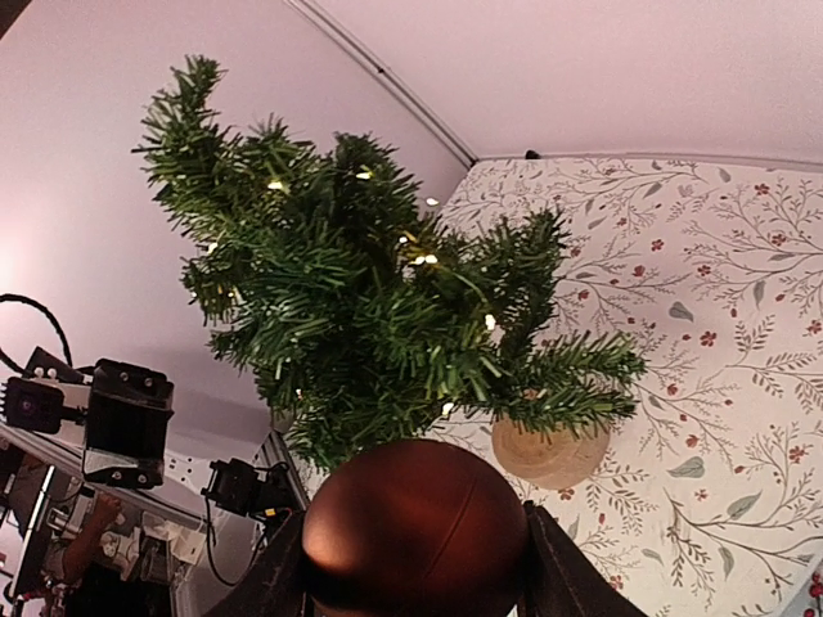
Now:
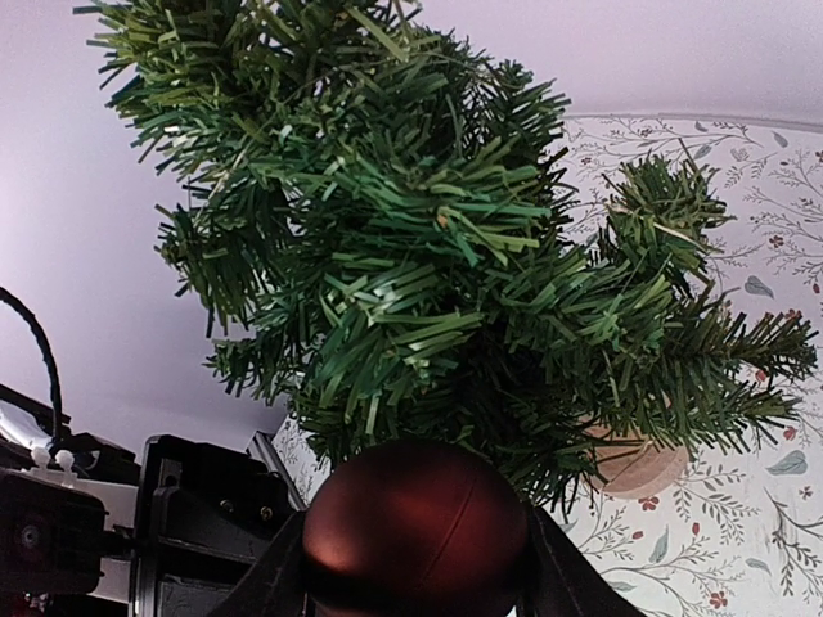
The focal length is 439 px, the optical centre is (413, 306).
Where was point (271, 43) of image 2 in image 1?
[234, 176]
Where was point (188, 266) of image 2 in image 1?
[195, 290]
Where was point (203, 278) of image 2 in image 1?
[203, 296]
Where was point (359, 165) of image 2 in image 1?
[266, 246]
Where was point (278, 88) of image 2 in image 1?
[238, 199]
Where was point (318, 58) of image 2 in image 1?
[257, 183]
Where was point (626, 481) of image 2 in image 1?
[537, 470]
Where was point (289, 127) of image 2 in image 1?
[244, 221]
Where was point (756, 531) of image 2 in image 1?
[653, 525]
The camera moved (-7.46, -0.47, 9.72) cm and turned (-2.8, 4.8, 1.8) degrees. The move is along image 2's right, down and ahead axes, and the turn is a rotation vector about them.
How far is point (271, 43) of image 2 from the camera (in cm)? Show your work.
Match in image 1: (234, 176)
Lens distortion: too large to triangulate
Depth by eye ≈ 9.7 cm
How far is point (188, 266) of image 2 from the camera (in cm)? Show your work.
Match in image 1: (195, 290)
Lens distortion: too large to triangulate
Depth by eye ≈ 10.5 cm
